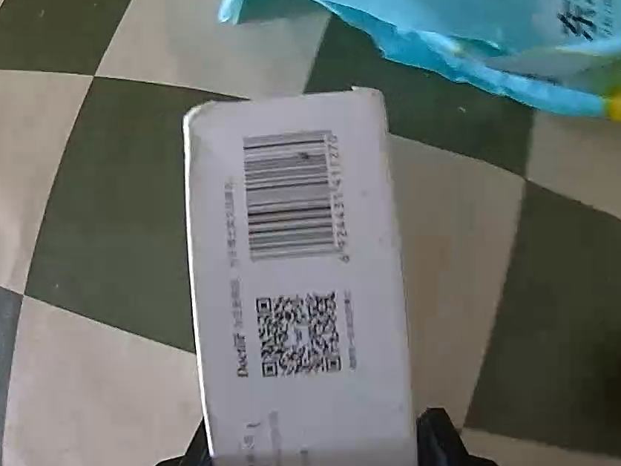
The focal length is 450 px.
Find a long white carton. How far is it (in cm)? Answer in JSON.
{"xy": [301, 271], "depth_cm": 10.0}
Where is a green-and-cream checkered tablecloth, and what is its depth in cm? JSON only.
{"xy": [22, 211], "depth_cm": 15.4}
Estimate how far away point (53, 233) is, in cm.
15.4
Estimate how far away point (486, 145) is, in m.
0.152
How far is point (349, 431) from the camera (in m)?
0.100
